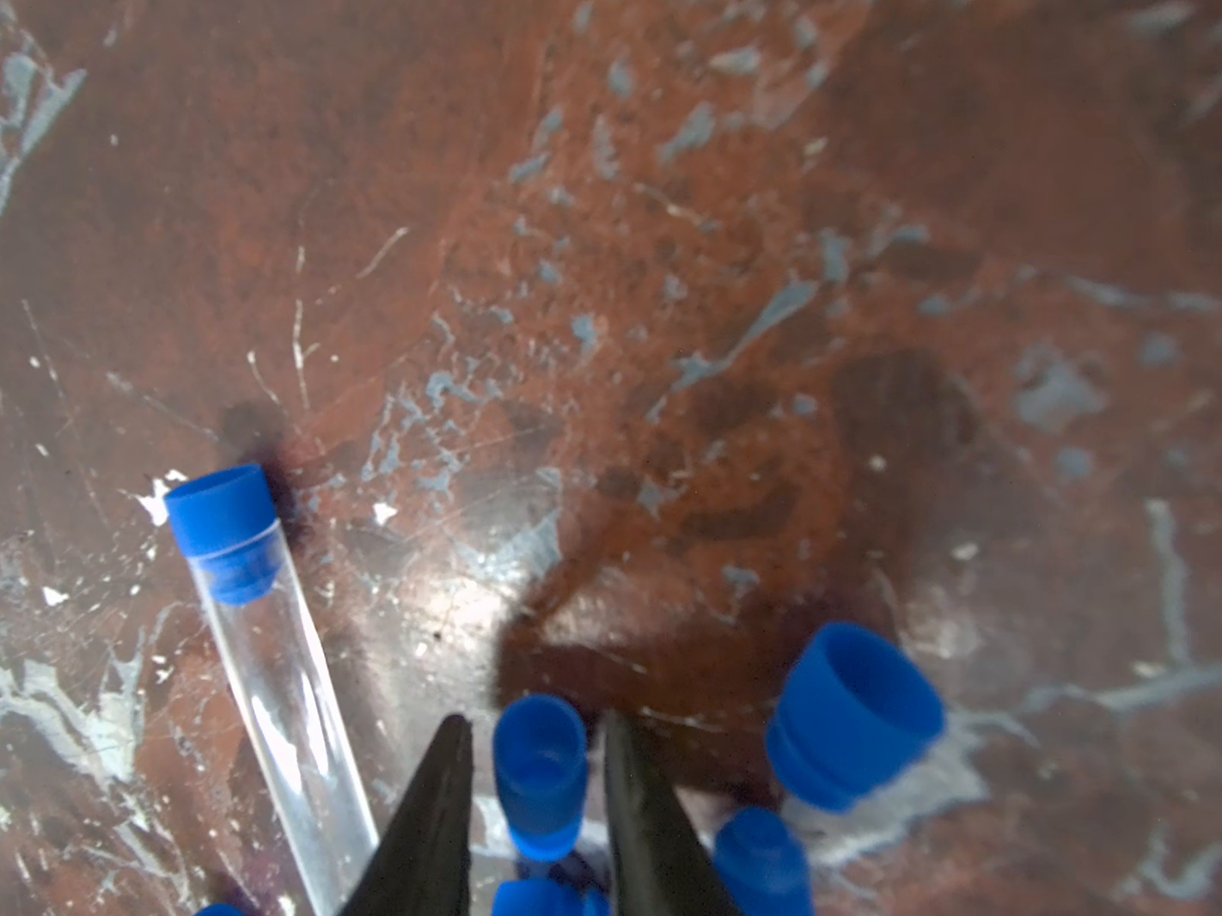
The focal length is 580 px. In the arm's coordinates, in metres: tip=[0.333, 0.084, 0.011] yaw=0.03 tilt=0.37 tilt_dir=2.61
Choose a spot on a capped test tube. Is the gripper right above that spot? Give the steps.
Capped test tube: pixel (280, 693)
Where the gripper would land: (537, 739)
Gap right in the image ≈ -0.051 m
Gap up in the image ≈ -0.004 m
Image right, in the arm's axes = (cos(yaw), sin(yaw)) = (cos(0.03), sin(0.03)) = (1.000, 0.030)
Image up, in the arm's axes = (-sin(yaw), cos(yaw)) = (-0.030, 1.000)
Move = gap right · image right + gap up · image up = -0.051 · (1.000, 0.030) + (-0.004) · (-0.030, 1.000) = (-0.051, -0.006) m
Goal = tip + move = (0.333, 0.084) + (-0.051, -0.006) = (0.282, 0.078) m
Length of the move = √((-0.051)² + (-0.006)²) = 0.051 m
Lined up (within 0.02 m)? 0.051 ≥ 0.02, so no
